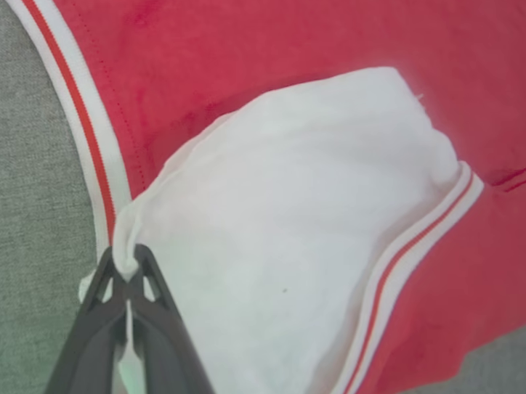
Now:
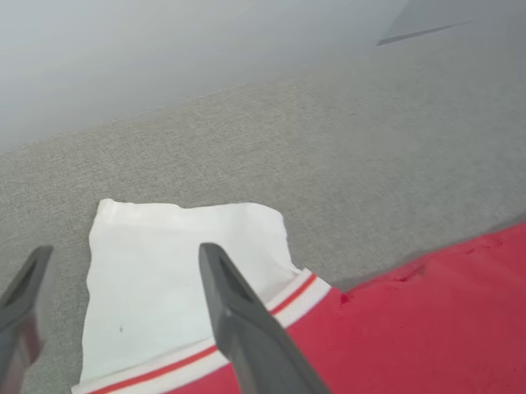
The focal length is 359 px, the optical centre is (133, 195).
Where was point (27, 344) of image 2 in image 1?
on the gripper
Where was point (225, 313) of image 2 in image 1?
moved
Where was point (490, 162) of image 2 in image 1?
out of view
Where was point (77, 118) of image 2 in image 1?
out of view
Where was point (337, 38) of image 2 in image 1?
out of view
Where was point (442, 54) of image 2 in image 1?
out of view
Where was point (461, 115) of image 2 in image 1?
out of view
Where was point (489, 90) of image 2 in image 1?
out of view
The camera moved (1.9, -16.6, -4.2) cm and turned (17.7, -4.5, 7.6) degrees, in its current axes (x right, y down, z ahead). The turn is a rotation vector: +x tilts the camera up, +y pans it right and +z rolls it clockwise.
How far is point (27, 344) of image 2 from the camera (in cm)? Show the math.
Match in image 1: it moves with the camera, so can't triangulate
Depth by eye ≈ 7.9 cm
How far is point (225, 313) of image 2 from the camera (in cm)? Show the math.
Match in image 1: it moved, so can't triangulate
Depth by eye ≈ 8.5 cm
